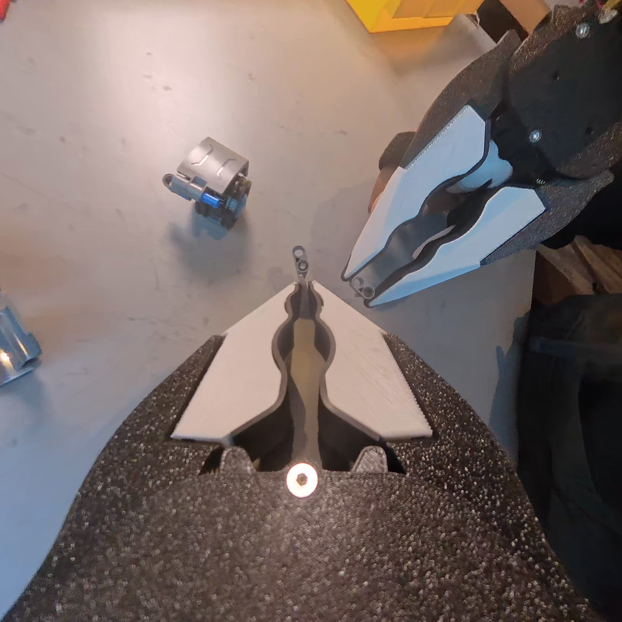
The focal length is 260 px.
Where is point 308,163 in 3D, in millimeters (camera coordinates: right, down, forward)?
(-2, -115, 208)

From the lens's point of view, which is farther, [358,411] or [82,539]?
[358,411]

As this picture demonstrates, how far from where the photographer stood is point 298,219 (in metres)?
0.189

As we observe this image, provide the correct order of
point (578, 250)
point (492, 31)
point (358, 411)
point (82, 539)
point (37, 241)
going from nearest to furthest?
point (82, 539) → point (358, 411) → point (37, 241) → point (492, 31) → point (578, 250)

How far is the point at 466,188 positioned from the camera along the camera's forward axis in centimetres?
16.4

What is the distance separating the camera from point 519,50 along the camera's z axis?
121 millimetres

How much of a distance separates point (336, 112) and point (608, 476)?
32.6 cm

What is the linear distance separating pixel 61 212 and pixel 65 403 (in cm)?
9.2

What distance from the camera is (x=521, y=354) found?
0.246 metres

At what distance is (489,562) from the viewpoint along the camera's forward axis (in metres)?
0.042

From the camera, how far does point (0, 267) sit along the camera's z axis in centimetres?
11.7

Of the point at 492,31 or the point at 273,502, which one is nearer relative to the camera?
the point at 273,502

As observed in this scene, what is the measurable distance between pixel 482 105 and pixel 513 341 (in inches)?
8.02

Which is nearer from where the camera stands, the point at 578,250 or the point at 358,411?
the point at 358,411

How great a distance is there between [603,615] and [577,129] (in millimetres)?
241

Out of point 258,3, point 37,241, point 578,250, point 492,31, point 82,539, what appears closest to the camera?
point 82,539

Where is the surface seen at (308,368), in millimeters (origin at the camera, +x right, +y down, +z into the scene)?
(-1, 36, 161)

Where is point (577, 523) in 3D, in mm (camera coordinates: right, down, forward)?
(154, 123, 153)

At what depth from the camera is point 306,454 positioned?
0.147 m

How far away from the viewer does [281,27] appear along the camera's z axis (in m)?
0.239

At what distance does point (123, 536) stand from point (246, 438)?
0.088 feet

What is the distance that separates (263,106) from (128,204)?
0.131 meters

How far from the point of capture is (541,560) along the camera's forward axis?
1.77 inches
